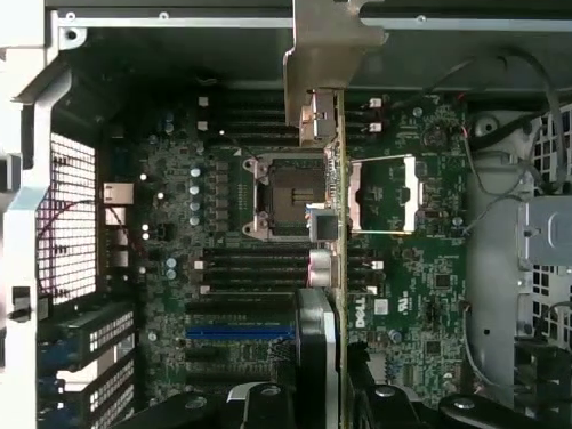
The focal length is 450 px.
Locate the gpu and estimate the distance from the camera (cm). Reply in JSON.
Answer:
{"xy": [320, 334], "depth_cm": 13.2}

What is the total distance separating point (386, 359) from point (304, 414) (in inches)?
11.05

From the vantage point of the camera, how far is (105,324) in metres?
0.319

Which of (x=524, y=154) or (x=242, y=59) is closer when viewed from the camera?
(x=242, y=59)

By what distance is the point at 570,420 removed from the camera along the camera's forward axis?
0.312m

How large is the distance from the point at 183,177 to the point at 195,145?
3.0 cm

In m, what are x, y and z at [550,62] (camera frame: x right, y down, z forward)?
(0.187, -0.108, 0.314)

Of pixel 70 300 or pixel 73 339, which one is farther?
pixel 70 300

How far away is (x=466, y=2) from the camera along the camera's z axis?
0.791 ft

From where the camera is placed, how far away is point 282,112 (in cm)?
39.0

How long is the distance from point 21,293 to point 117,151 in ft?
0.568

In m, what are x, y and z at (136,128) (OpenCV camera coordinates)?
(-0.129, -0.074, 0.392)

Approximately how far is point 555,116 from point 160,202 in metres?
0.311

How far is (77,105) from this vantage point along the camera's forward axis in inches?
11.49

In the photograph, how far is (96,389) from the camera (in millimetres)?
303

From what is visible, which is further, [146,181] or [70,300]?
[146,181]

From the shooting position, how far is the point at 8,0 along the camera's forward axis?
0.794 feet

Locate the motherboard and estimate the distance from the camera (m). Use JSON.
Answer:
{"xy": [430, 276], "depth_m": 0.389}

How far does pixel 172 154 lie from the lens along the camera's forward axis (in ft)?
1.284
